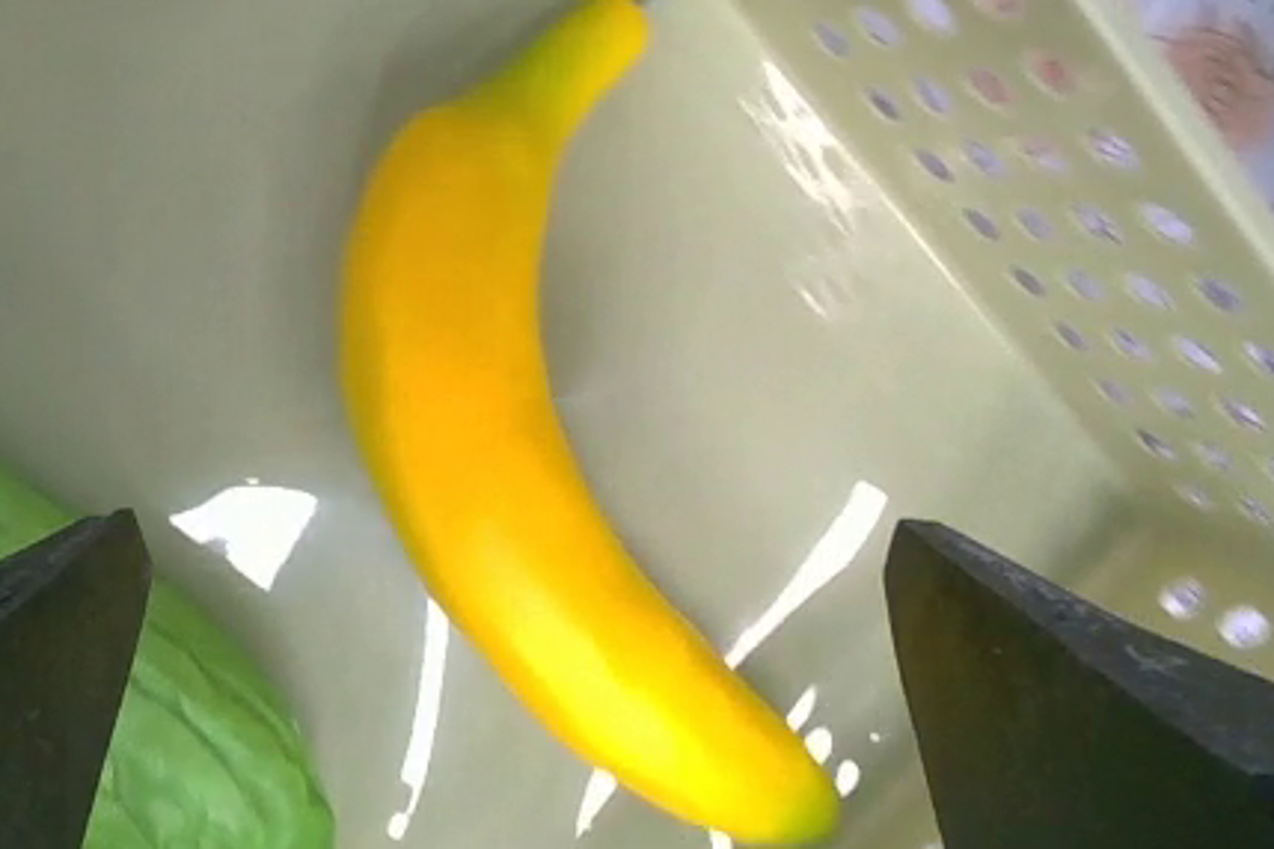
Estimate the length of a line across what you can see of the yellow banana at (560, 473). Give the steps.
Physical size ≈ 12.3 cm
Opposite edges: (467, 95), (640, 793)
Size in the image = sqrt((640 - 467)^2 + (793 - 95)^2) = 719 px
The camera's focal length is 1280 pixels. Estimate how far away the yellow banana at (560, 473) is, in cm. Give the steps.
Depth = focal length * physical size / size in the image = 1280 * 12.3 / 719 = 21.9 cm
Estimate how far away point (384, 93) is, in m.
0.226
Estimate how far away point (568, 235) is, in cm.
23.7
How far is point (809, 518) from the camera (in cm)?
25.6
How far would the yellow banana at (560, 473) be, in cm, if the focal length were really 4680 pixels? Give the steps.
Depth = focal length * physical size / size in the image = 4680 * 12.3 / 719 = 80.1 cm
